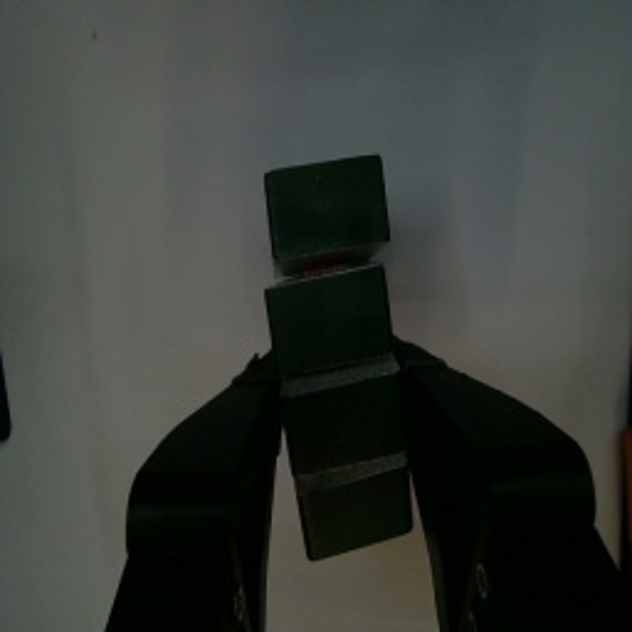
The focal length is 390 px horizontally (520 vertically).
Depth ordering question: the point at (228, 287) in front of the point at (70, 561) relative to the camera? Yes
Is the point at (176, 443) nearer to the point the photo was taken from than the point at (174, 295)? Yes
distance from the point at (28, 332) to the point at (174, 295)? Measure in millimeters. 88
